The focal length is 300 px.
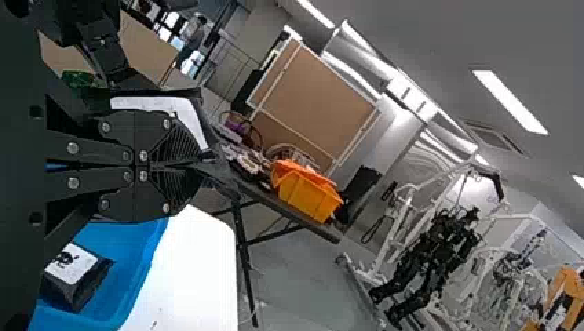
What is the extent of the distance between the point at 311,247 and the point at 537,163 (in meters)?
3.79

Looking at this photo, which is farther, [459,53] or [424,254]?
[459,53]

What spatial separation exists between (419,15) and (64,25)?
3523 mm

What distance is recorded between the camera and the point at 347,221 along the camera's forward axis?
4.83 m

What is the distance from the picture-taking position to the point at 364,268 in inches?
139.97

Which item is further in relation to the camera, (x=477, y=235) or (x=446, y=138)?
(x=446, y=138)

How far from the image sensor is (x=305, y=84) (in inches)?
132.55

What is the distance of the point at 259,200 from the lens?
1320 mm

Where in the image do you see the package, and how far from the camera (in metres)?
[80,277], 0.369 metres

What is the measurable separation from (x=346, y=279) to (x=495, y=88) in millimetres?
2679

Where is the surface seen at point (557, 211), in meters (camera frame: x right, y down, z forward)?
(5.105, 0.933, 5.812)

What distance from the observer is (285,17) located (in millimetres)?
5819

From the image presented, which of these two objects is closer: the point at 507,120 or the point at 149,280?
the point at 149,280

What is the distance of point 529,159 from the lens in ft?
14.90

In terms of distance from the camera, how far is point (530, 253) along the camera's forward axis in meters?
3.22

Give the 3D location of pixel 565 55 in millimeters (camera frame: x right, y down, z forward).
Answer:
(2154, -868, 2383)

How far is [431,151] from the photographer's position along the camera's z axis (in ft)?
16.73

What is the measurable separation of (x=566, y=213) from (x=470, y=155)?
92.46 inches
